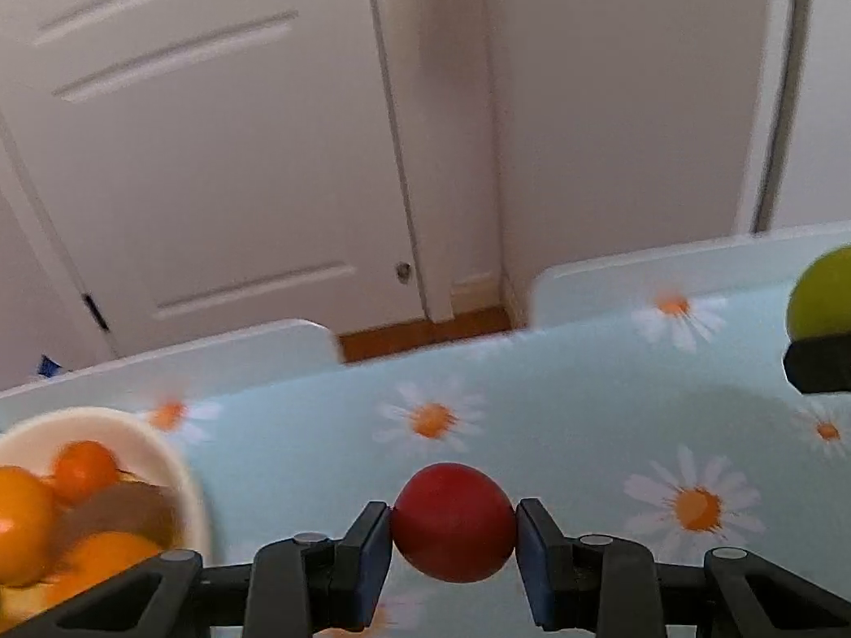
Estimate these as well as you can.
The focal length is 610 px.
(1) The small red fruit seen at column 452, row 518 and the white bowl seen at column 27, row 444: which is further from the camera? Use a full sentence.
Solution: Between the small red fruit seen at column 452, row 518 and the white bowl seen at column 27, row 444, the greater distance from the camera belongs to the white bowl.
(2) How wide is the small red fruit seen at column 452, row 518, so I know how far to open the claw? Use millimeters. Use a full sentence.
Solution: From the image, the width of the small red fruit seen at column 452, row 518 is estimated at 31 mm.
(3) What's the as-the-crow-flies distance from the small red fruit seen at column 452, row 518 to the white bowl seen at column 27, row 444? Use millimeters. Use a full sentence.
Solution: The white bowl seen at column 27, row 444 lies at a distance from the small red fruit seen at column 452, row 518 of about 281 mm.
